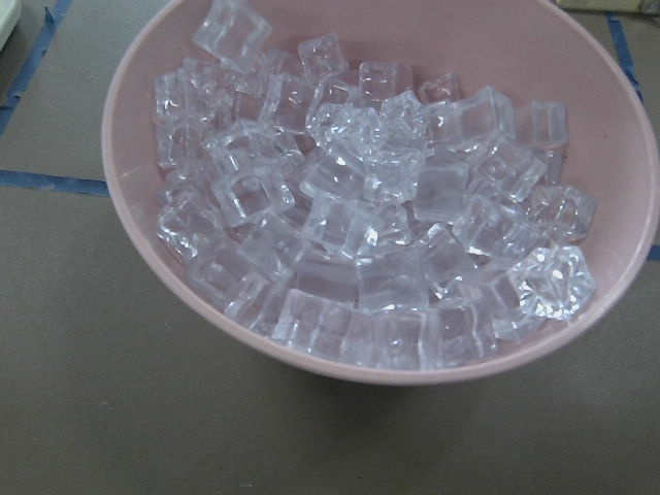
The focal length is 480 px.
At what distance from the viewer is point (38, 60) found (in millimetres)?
309

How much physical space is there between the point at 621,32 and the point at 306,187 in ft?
1.005

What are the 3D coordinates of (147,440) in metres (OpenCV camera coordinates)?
(-0.081, 0.085, 0.213)

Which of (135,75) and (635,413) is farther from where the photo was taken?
(635,413)

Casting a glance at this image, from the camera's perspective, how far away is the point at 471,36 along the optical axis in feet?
0.781

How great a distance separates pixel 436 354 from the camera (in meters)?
0.165

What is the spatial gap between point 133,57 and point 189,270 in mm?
89

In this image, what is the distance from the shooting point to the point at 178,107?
20.2cm

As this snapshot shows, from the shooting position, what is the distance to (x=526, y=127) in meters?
0.222

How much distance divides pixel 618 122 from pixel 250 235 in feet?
0.511

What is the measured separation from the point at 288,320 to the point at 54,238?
162 millimetres

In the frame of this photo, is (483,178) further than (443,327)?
Yes

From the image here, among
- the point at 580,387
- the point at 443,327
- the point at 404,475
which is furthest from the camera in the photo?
the point at 580,387

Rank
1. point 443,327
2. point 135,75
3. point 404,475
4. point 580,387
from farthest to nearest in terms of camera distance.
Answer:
point 580,387 > point 404,475 > point 135,75 > point 443,327

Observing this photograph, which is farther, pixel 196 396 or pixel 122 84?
pixel 196 396

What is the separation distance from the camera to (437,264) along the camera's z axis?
0.194 meters

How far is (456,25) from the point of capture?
0.782 feet

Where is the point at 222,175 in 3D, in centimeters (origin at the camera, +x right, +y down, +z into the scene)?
(-4.6, -3.2, 20.4)

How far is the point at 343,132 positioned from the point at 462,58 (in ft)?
0.265

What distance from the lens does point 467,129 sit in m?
0.227

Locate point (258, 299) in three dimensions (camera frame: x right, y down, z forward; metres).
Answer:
(-0.026, 0.018, 0.171)

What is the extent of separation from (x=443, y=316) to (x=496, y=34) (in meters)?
0.146

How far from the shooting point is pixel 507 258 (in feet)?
0.626
